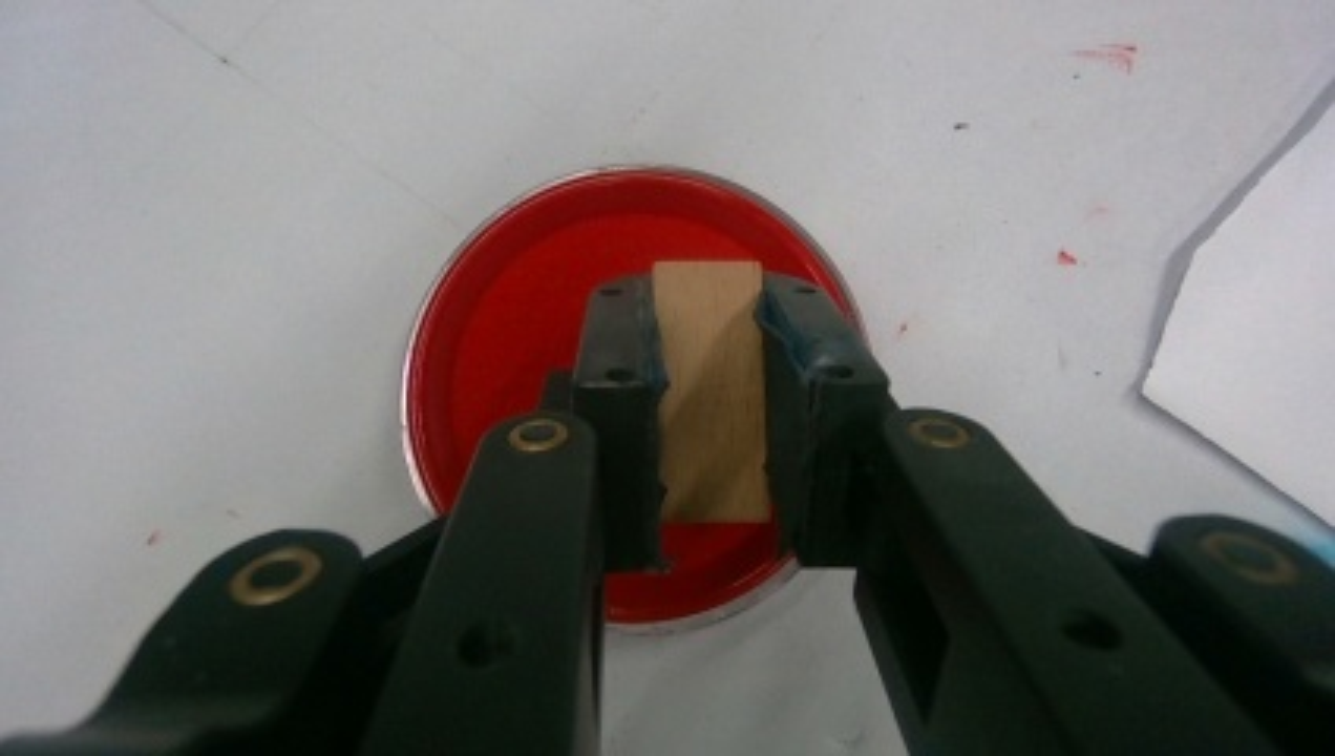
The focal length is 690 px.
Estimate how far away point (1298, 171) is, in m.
0.128
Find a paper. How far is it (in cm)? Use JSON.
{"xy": [1245, 360], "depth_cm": 12.3}
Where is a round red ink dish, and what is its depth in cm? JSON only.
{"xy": [587, 231], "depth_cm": 11.9}
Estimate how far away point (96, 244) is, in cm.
13.7
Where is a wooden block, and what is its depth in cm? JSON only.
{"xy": [710, 411], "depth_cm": 10.1}
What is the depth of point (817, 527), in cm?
8.6
